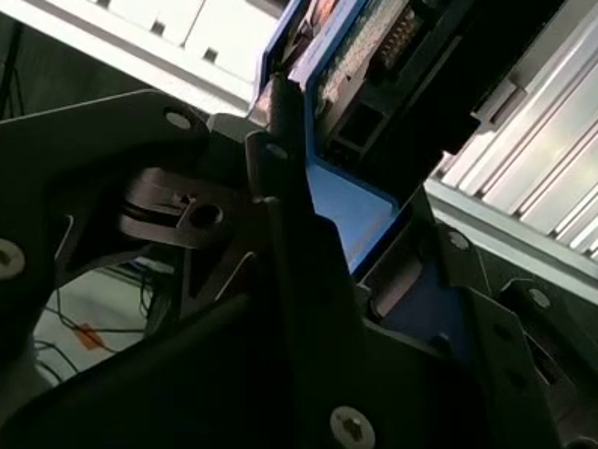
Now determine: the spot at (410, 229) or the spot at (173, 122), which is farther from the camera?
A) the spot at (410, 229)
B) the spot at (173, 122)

A

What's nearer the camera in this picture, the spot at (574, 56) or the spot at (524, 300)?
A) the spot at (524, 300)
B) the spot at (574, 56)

A

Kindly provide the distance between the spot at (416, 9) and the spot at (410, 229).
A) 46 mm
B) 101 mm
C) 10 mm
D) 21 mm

A

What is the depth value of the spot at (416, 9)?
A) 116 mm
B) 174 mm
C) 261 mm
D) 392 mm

A

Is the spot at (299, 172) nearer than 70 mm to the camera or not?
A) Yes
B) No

B

